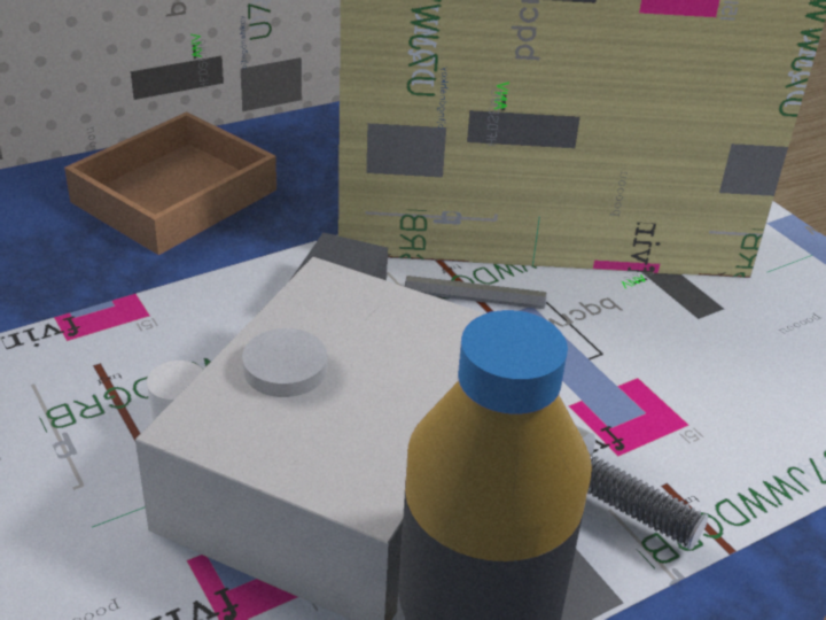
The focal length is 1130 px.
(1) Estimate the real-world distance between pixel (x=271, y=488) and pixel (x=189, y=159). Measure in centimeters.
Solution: 31 centimeters
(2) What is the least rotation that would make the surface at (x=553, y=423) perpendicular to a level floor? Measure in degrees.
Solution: 27 deg
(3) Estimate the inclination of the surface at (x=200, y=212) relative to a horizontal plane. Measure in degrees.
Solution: 90 deg
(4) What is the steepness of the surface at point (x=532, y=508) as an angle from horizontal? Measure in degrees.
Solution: 63 deg
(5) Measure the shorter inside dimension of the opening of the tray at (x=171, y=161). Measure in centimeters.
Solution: 7 centimeters
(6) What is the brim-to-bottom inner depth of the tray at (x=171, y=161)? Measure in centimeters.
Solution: 2 centimeters
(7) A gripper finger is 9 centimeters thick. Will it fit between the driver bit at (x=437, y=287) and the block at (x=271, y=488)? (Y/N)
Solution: N
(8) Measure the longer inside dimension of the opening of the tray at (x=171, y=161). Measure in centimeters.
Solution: 8 centimeters
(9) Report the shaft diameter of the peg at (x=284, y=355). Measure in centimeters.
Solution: 3 centimeters
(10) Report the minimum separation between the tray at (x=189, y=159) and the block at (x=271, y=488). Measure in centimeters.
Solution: 11 centimeters
